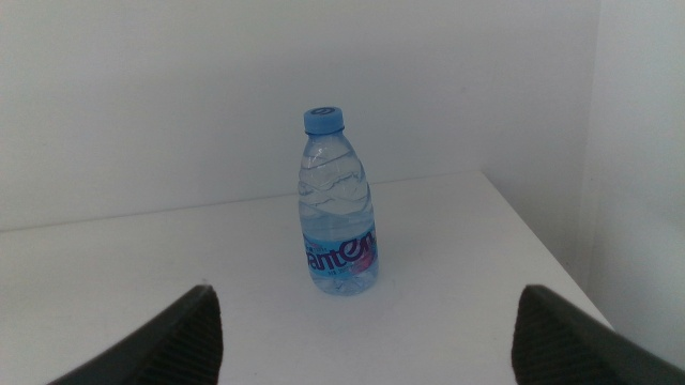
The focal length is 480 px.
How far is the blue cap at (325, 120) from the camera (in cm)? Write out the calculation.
Real size ≈ 3.0 cm
Opposite edges: (304, 120), (343, 120)
Size in the image = 343 − 304 = 39 px
Distance from the camera = focal length × real size / size in the image = 480 × 3.0 / 39 = 36.9 cm
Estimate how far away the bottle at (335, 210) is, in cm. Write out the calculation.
Real size ≈ 16.7 cm
Opposite edges: (321, 107), (348, 294)
Size in the image = √((348 − 321)² + (294 − 107)²) = 189 px
Distance from the camera = focal length × real size / size in the image = 480 × 16.7 / 189 = 42.4 cm
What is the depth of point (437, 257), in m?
0.482
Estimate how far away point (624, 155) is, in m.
0.565
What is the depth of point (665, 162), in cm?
49.4
